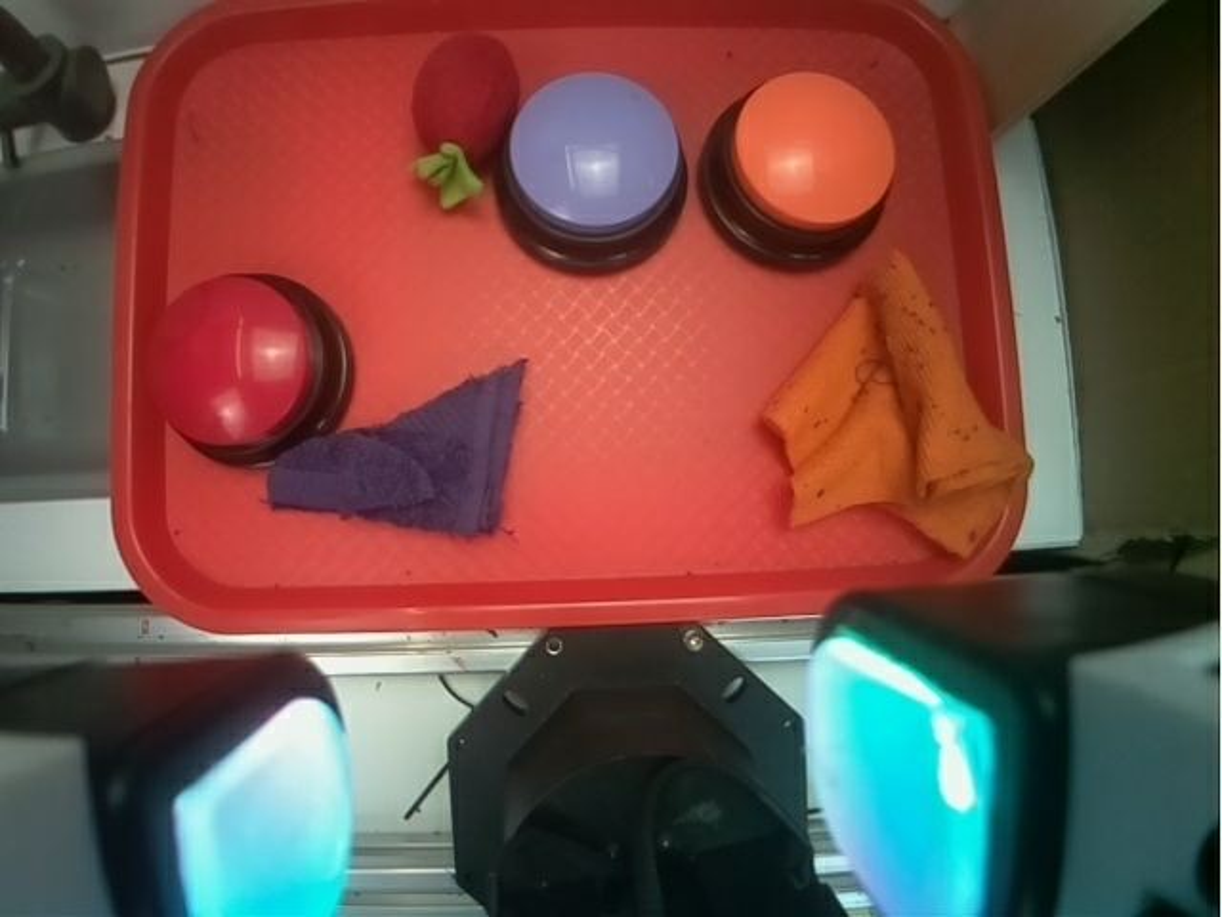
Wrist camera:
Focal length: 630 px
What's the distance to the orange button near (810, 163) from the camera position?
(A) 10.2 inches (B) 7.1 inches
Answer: (A)
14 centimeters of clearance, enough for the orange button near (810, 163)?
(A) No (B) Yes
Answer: (B)
